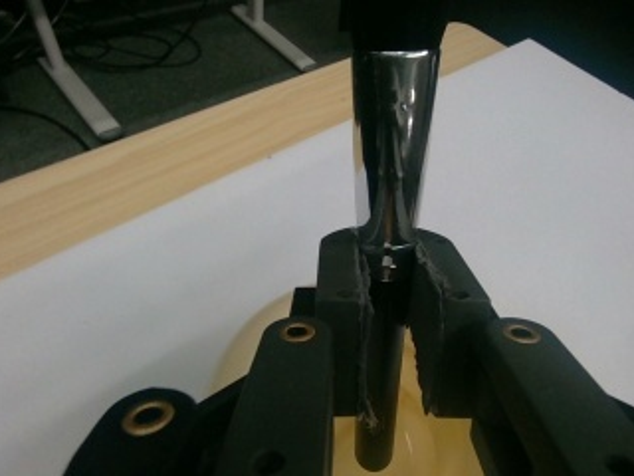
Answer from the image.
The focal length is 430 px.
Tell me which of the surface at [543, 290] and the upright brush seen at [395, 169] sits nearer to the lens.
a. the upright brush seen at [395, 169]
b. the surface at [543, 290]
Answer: a
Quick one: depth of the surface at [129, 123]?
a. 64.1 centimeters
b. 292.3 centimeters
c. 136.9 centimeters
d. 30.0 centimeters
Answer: c
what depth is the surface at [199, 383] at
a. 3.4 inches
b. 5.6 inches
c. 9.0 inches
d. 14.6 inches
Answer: c
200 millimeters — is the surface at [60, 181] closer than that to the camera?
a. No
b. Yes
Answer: a
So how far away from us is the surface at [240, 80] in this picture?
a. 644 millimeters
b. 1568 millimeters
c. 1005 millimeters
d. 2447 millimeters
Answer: b
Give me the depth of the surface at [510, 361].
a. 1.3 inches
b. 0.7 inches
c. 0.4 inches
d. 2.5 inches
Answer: d
